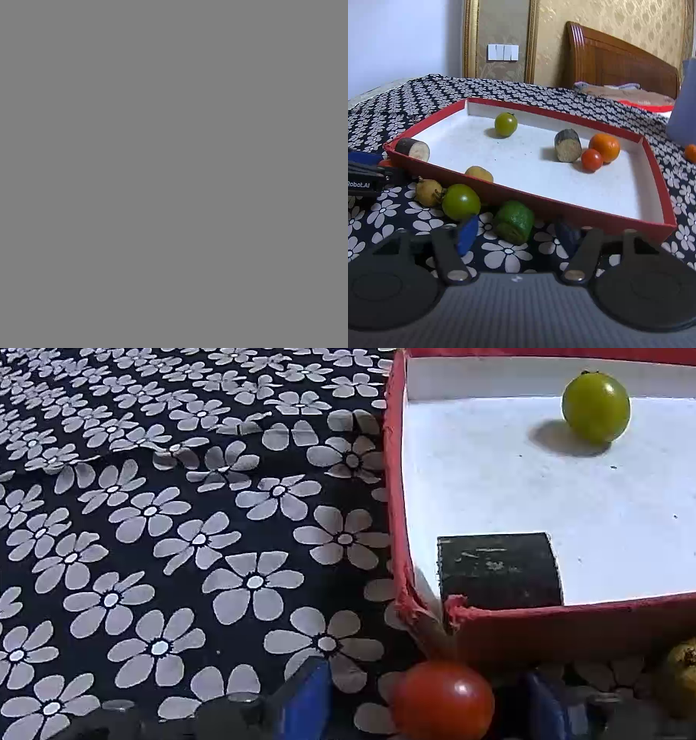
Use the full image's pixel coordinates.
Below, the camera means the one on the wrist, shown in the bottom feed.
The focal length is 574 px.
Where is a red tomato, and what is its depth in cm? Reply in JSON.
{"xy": [443, 706], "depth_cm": 14.2}
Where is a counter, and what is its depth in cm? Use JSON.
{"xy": [111, 498], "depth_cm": 24.8}
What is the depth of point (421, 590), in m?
0.157
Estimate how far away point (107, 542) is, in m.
0.222
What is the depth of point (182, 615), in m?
0.188
